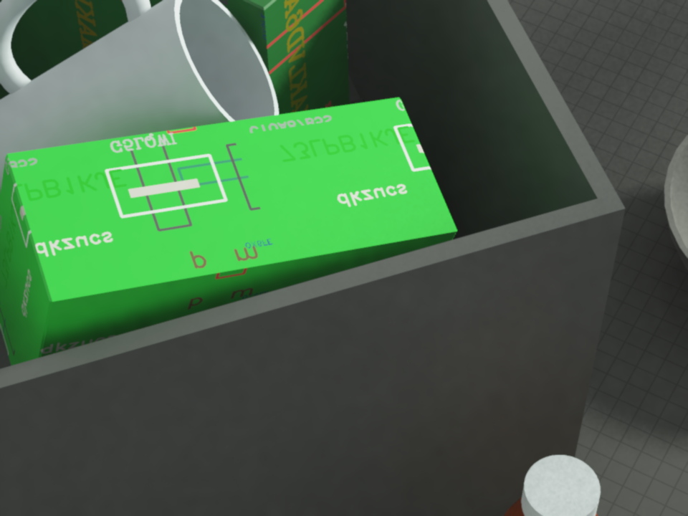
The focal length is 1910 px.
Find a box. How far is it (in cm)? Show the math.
Pixel: (204, 219)
Edges: (185, 128), (234, 301)
Span in the image = sqrt((234 - 185)^2 + (301 - 128)^2) = 180 px
Physical span ≈ 6.9 cm
Depth = focal length * physical span / span in the image = 1910 * 6.9 / 180 = 73.2 cm
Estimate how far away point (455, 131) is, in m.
0.89
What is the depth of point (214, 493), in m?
0.79
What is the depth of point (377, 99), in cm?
101.6
